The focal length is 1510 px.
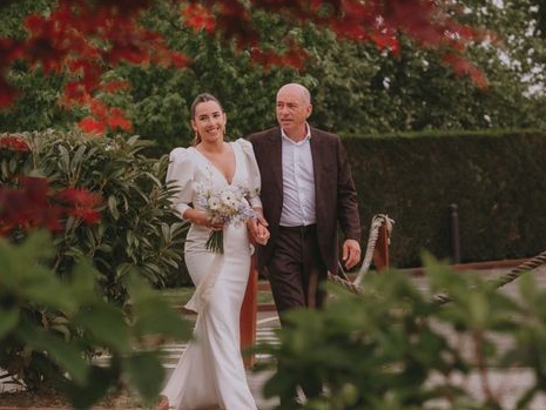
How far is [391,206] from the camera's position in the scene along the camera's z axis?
2822 cm

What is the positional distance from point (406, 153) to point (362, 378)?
84.6 ft

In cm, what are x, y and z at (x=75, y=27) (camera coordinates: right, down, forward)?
(-55, -49, 417)

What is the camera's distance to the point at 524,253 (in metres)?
31.3

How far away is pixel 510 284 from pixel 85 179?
12869mm

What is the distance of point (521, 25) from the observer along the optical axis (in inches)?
1563

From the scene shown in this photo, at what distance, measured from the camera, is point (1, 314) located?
2725 mm

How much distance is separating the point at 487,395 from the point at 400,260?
2533 centimetres

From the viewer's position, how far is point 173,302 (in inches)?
828

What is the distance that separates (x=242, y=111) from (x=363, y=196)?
2.81 m

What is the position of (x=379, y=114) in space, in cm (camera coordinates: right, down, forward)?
(258, -219, 3663)

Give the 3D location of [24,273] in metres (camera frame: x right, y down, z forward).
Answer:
(-0.46, 0.12, 2.76)

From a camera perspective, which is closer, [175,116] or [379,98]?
[175,116]

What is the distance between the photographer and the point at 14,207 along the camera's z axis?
3.36 meters

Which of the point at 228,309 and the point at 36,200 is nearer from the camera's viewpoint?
the point at 36,200

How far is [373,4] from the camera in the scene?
3.90 meters

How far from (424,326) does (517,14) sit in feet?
119

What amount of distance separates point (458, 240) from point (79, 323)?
26.5 meters

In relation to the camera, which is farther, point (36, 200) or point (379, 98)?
point (379, 98)

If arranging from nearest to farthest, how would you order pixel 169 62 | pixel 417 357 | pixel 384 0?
pixel 417 357 < pixel 384 0 < pixel 169 62

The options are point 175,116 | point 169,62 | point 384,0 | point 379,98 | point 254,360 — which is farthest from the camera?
point 379,98

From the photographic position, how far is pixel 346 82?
109 feet

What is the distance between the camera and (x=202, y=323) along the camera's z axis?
9.74 meters
